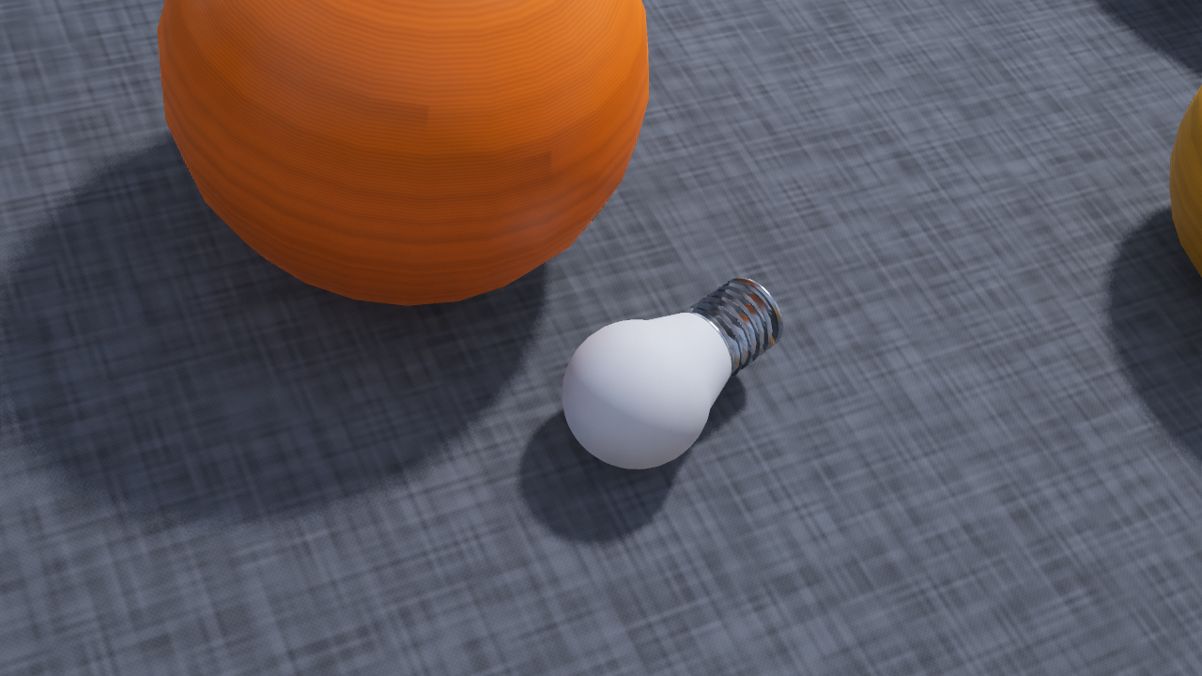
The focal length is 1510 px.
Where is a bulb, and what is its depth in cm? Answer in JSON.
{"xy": [664, 375], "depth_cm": 23.4}
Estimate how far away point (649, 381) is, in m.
0.234
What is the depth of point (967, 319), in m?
0.285
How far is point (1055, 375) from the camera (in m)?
0.280
